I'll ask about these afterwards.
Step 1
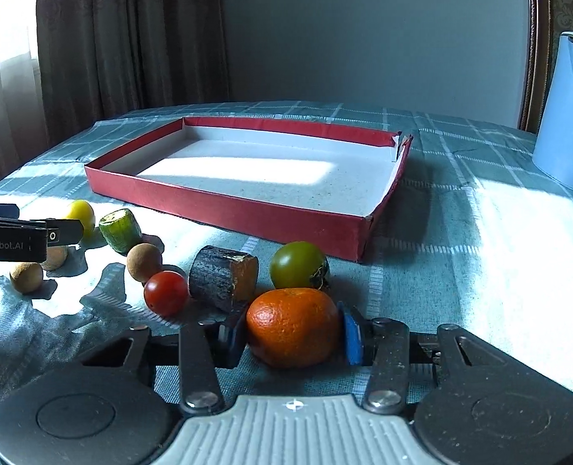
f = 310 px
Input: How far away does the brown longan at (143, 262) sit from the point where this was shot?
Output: The brown longan at (143, 262) lies at roughly 18.6 cm from the camera.
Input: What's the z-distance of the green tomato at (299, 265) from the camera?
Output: The z-distance from the camera to the green tomato at (299, 265) is 16.3 cm.
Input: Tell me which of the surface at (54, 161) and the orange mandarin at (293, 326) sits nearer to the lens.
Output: Of the surface at (54, 161) and the orange mandarin at (293, 326), nearest the camera position is the orange mandarin at (293, 326).
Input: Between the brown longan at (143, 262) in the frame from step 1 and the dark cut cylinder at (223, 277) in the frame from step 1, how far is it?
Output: In the real scene, the dark cut cylinder at (223, 277) in the frame from step 1 and the brown longan at (143, 262) in the frame from step 1 are separated by 6.9 cm, point to point.
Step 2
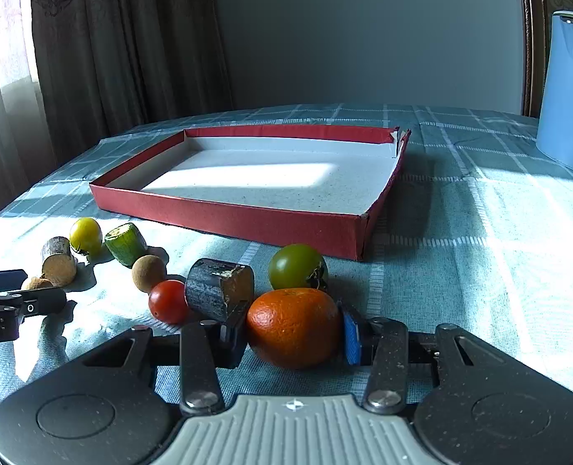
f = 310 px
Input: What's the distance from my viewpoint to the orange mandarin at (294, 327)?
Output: From the lens, the orange mandarin at (294, 327) is about 10.9 cm away.
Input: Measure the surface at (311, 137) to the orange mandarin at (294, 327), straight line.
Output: Straight-line distance, the surface at (311, 137) to the orange mandarin at (294, 327): 28.9 cm.
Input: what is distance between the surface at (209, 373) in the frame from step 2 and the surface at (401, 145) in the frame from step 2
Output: As the crow flies, the surface at (209, 373) in the frame from step 2 to the surface at (401, 145) in the frame from step 2 is 29.0 cm.
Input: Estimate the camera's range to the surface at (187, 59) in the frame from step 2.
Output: Looking through the camera, the surface at (187, 59) in the frame from step 2 is about 111.4 cm away.
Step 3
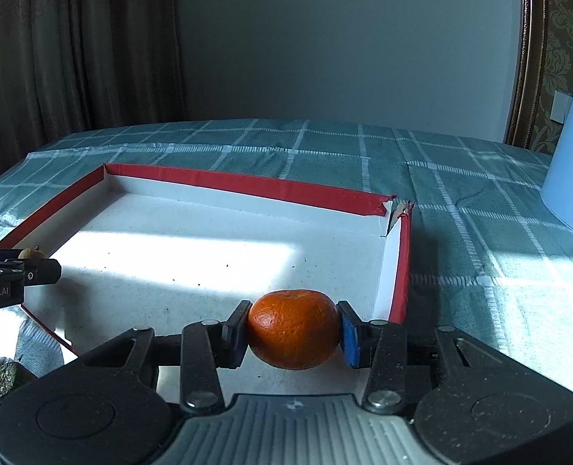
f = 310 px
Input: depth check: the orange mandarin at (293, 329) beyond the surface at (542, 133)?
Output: Nope
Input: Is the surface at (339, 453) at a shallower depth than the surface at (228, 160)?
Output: Yep
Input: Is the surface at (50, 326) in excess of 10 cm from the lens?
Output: Yep
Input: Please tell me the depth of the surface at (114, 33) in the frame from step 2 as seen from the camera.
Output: The photo places the surface at (114, 33) in the frame from step 2 at a depth of 75.6 cm.
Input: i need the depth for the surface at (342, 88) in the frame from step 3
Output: Looking through the camera, the surface at (342, 88) in the frame from step 3 is about 93.4 cm away.
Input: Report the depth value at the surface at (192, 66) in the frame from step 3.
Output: The surface at (192, 66) in the frame from step 3 is at a depth of 109.4 cm.
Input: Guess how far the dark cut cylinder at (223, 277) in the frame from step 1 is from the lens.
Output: The range from the camera to the dark cut cylinder at (223, 277) in the frame from step 1 is 15.4 cm.
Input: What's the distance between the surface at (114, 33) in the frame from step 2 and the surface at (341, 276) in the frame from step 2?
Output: As the crow flies, the surface at (114, 33) in the frame from step 2 to the surface at (341, 276) in the frame from step 2 is 107.5 cm.
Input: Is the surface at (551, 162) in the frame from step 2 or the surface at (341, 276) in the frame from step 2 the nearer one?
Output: Of the surface at (551, 162) in the frame from step 2 and the surface at (341, 276) in the frame from step 2, the lower depth value goes to the surface at (341, 276) in the frame from step 2.
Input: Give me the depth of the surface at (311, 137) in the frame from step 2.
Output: The camera is separated from the surface at (311, 137) in the frame from step 2 by 35.7 cm.
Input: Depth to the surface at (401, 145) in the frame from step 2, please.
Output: In camera coordinates, the surface at (401, 145) in the frame from step 2 has a depth of 29.3 cm.
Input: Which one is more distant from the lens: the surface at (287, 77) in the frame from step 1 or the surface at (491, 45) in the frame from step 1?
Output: In terms of distance to the camera, between the surface at (287, 77) in the frame from step 1 and the surface at (491, 45) in the frame from step 1 the larger belongs to the surface at (287, 77) in the frame from step 1.
